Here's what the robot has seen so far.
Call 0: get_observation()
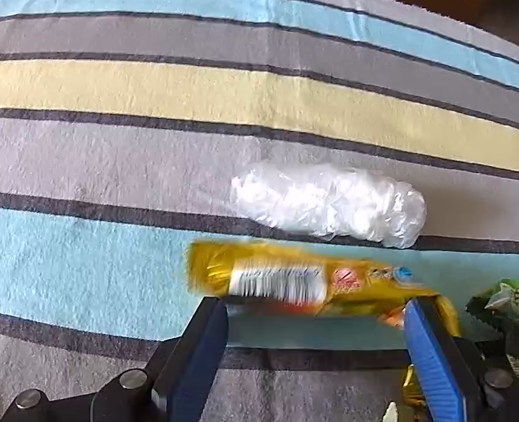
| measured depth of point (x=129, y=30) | 216 millimetres. |
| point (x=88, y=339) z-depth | 120 millimetres. |
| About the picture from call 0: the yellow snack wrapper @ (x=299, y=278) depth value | 117 millimetres. |
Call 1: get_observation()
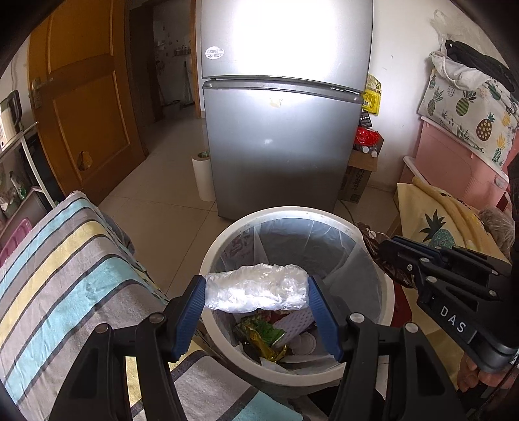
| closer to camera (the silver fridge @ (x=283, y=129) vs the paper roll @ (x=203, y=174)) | The silver fridge. |
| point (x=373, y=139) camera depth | 738 millimetres. |
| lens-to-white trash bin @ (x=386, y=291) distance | 202 millimetres. |
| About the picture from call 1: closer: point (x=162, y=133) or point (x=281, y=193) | Point (x=281, y=193). |
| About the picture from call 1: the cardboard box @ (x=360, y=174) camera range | 914 millimetres. |
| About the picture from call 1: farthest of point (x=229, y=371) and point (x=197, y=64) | Point (x=197, y=64). |
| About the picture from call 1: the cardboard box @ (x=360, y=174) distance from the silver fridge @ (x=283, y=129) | 594 millimetres. |
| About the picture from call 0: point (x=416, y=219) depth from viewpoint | 140 millimetres. |
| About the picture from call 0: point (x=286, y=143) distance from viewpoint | 180 millimetres. |
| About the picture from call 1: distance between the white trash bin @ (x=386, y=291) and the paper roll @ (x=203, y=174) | 892 millimetres. |
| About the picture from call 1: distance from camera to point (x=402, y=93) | 675 millimetres. |
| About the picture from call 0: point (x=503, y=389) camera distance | 63 millimetres. |
